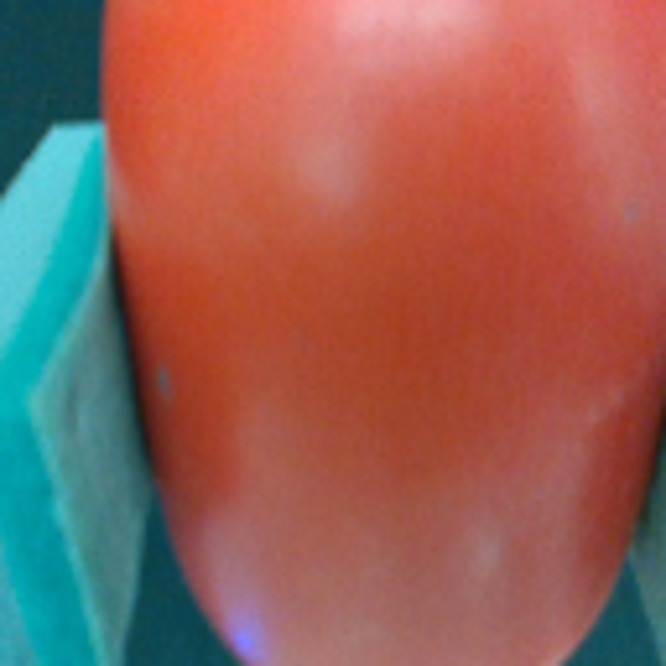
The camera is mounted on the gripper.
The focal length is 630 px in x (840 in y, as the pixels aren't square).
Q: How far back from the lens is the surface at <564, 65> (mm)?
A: Roughly 66 mm from the viewpoint.
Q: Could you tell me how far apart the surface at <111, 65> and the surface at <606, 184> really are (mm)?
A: Estimated: 60 mm.
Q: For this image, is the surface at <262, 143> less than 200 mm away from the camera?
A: Yes
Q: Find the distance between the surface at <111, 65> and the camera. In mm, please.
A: 81 mm or so.
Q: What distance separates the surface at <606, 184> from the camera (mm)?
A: Looks like 71 mm.
